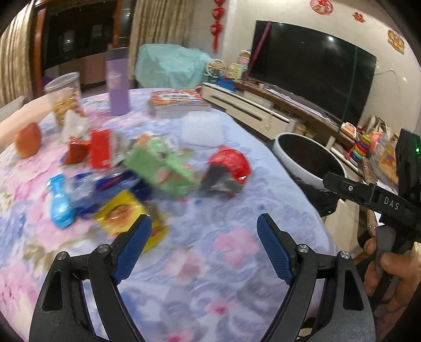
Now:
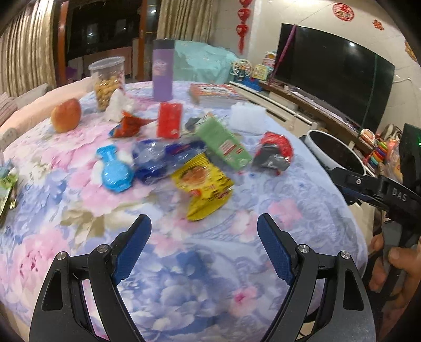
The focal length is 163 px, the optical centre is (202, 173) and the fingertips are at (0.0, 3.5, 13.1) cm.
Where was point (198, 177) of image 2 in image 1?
[122, 218]
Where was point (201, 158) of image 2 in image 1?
[124, 196]
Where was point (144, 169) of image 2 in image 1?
[78, 207]
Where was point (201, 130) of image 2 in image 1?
[129, 160]
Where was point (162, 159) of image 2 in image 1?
[93, 196]
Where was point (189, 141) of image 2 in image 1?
[121, 172]
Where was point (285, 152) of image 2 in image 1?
[237, 172]
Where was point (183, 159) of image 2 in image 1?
[111, 195]
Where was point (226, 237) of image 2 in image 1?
[159, 279]
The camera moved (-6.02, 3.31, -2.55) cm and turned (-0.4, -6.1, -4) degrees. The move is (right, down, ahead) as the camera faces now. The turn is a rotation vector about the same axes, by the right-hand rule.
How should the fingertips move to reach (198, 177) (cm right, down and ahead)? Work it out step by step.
Same point in image 1: (122, 218)
Lens distortion: too large to triangulate
Depth by eye ≈ 17.1 cm
Right of the camera = (x − centre x) × depth / focal length = (198 − 202) × 17.1 / 163 = -0.4 cm
Down from the camera = (y − centre y) × depth / focal length = (177 − 173) × 17.1 / 163 = 0.4 cm
Offset = (right, down, depth) − fingertips = (-0.4, 0.4, 17.1) − (0.0, 3.5, 13.1) = (-0.4, -3.1, 4.0) cm
Between the fingers? no
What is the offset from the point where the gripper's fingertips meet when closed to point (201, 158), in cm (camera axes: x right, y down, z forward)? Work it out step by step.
Same point in image 1: (124, 196)
Lens distortion: too large to triangulate
Depth by eye ≈ 17.9 cm
Right of the camera = (x − centre x) × depth / focal length = (201 − 202) × 17.9 / 163 = -0.1 cm
Down from the camera = (y − centre y) × depth / focal length = (158 − 173) × 17.9 / 163 = -1.6 cm
Offset = (right, down, depth) − fingertips = (-0.1, -1.6, 17.9) − (0.0, 3.5, 13.1) = (-0.1, -5.1, 4.8) cm
Between the fingers? no
